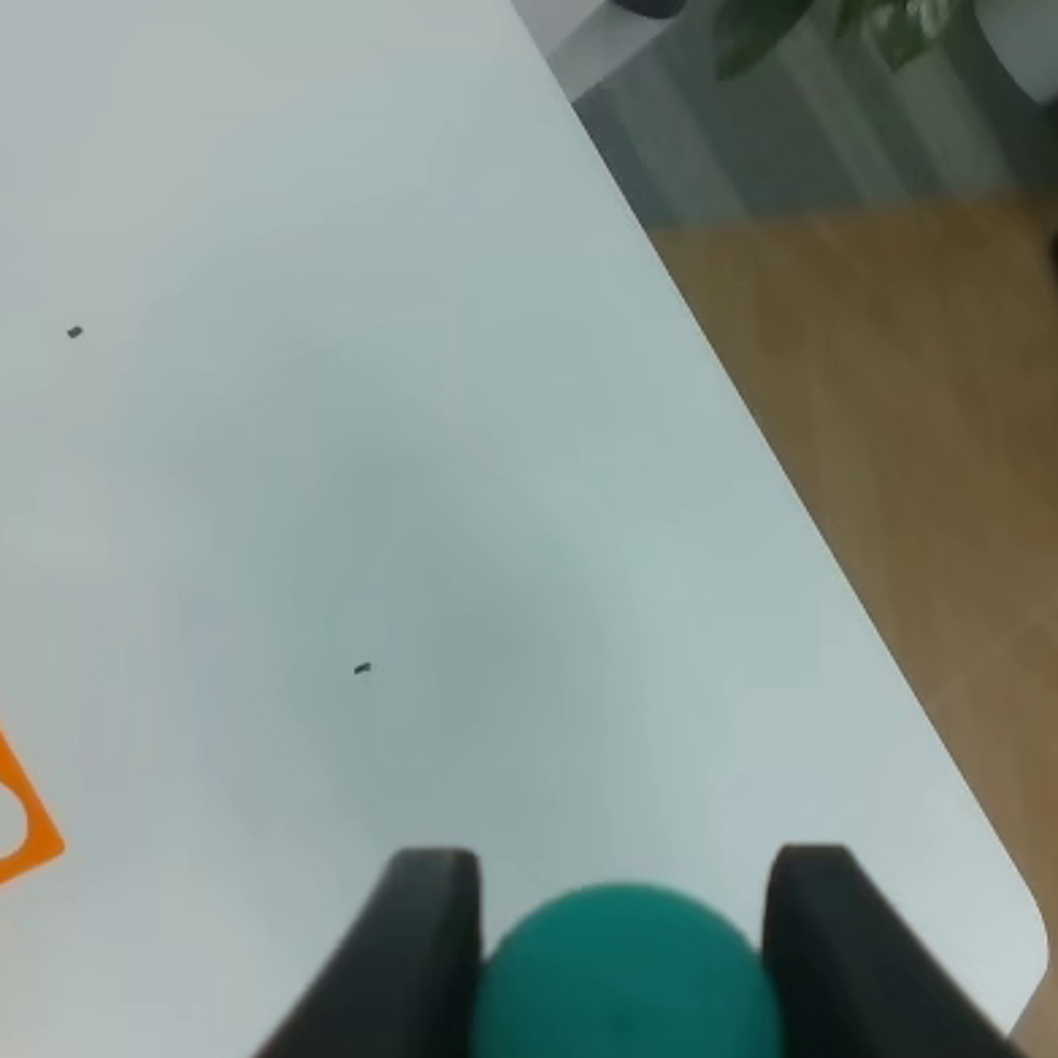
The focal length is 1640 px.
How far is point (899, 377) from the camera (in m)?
2.929
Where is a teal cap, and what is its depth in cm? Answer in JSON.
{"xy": [626, 1037], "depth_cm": 10.5}
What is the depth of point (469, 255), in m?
0.633
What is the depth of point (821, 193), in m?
3.061
